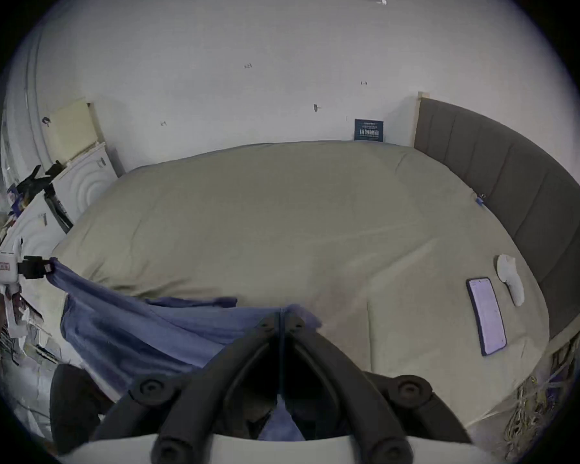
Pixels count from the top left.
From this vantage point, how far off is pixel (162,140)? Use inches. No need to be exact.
The camera is 38 inches from pixel (162,140).
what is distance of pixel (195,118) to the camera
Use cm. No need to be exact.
The camera is 89 centimeters from pixel (195,118).
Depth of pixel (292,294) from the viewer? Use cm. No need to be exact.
Approximately 29 centimeters.
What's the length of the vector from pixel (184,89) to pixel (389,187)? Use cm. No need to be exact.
I get 121 centimeters.
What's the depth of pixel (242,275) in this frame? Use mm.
It's about 320 millimeters away.
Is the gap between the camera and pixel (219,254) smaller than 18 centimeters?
no
